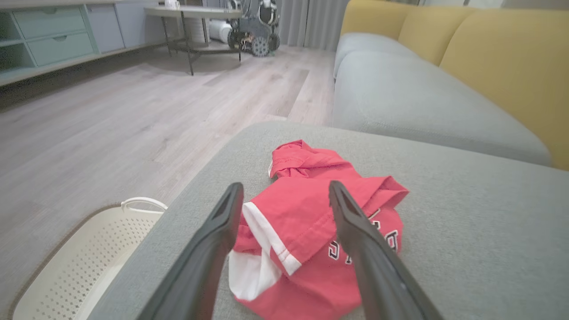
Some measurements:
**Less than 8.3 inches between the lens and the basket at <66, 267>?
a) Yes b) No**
b

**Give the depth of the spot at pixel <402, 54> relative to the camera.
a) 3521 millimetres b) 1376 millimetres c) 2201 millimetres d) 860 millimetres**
b

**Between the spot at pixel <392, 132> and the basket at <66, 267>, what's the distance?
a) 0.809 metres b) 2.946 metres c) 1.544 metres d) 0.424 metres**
a

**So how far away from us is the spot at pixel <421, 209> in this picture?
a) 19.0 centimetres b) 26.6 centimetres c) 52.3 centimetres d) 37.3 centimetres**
b

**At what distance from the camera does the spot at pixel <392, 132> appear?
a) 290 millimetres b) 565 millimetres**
b

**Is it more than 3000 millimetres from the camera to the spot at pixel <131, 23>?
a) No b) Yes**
a

